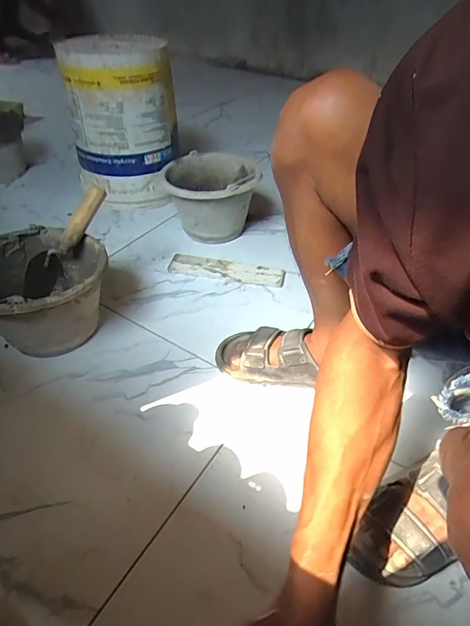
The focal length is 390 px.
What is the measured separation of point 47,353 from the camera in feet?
2.307

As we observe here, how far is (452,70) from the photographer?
20.4cm

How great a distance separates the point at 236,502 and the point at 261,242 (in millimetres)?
662

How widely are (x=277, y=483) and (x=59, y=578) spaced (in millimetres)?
291

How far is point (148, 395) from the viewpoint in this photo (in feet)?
2.140

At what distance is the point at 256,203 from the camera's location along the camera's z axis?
109.3cm

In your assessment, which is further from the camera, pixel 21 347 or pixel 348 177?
pixel 21 347

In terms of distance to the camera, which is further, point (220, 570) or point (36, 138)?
point (36, 138)

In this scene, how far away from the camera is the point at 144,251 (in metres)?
0.967

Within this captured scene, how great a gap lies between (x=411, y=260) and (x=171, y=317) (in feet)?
1.942

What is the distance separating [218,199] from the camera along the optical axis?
2.905ft

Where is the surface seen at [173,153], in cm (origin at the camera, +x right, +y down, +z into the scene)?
(-17.1, -44.1, 107.5)

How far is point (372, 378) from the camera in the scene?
1.175 ft

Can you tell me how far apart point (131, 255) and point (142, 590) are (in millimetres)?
698

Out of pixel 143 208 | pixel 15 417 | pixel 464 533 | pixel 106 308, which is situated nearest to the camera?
pixel 464 533

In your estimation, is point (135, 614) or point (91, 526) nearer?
point (135, 614)

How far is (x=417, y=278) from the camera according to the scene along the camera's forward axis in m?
0.260

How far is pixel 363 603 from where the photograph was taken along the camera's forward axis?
1.469 feet

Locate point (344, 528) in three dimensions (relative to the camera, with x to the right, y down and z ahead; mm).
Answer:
(92, 181, 326)

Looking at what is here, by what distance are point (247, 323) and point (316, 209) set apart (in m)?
0.426

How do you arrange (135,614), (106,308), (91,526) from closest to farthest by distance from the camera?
(135,614) → (91,526) → (106,308)

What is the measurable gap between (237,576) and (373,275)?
0.408m

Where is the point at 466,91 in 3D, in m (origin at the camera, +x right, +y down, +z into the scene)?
(0.117, -0.112, 0.197)
